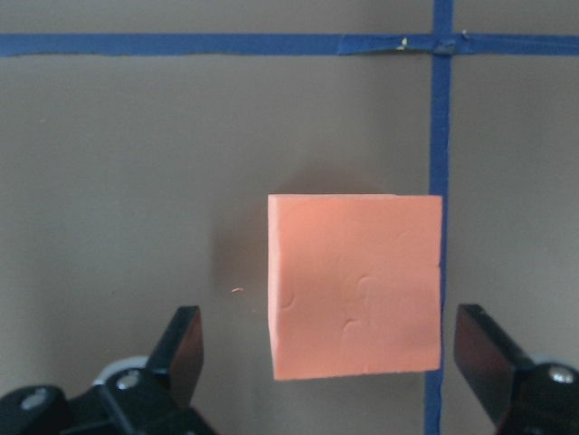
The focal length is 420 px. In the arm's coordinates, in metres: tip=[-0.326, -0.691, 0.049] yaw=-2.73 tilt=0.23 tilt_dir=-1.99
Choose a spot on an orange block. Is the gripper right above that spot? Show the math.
Orange block: at (355, 285)
Spot straight below the gripper: (327, 319)
Gap right in the image ~ 0.007 m
Gap up in the image ~ 0.016 m
Image right, in the arm's axes = (cos(yaw), sin(yaw)) = (cos(-2.73), sin(-2.73)) = (-0.916, -0.400)
Image up, in the arm's axes = (-sin(yaw), cos(yaw)) = (0.400, -0.916)
Move = gap right * image right + gap up * image up = 0.007 * (-0.916, -0.400) + 0.016 * (0.400, -0.916) = (0.000, -0.017) m
New position = tip + move = (-0.326, -0.691) + (0.000, -0.017) = (-0.326, -0.708) m
Length of the move = sqrt(0.000**2 + (-0.017)**2) = 0.017 m
Lined up (within 0.02 m)? 0.017 < 0.02, so yes
